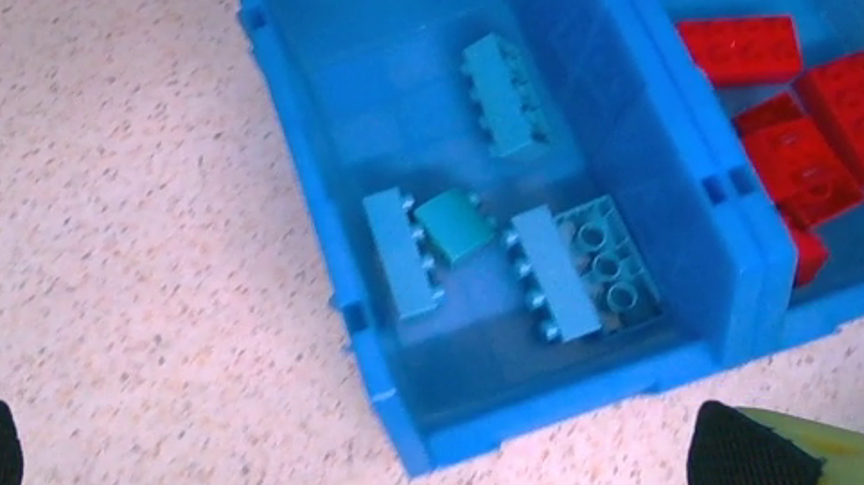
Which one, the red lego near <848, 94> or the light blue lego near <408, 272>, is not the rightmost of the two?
The light blue lego.
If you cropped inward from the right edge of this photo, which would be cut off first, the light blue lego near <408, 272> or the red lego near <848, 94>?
The red lego.
